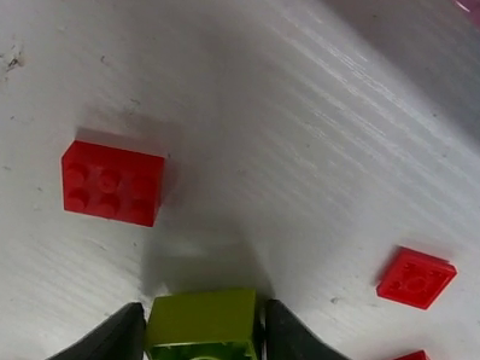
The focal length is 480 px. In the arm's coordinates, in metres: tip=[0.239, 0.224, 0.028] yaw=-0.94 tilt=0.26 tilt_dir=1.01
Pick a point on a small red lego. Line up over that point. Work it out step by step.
Small red lego: pixel (110, 183)
Spot straight below the gripper: (203, 311)
Gap right in the image ≈ -0.020 m
Gap up in the image ≈ 0.047 m
Image right, in the arm's axes = (cos(yaw), sin(yaw)) = (cos(-0.94), sin(-0.94)) = (0.590, -0.808)
Image up, in the arm's axes = (-sin(yaw), cos(yaw)) = (0.808, 0.590)
Move = gap right × image right + gap up × image up = -0.020 × (0.590, -0.808) + 0.047 × (0.808, 0.590) = (0.026, 0.044) m
New position = tip + move = (0.239, 0.224) + (0.026, 0.044) = (0.265, 0.268) m
Length of the move = √(0.026² + 0.044²) = 0.051 m
Already lined up (within 0.02 m)? 0.051 ≥ 0.02, so no
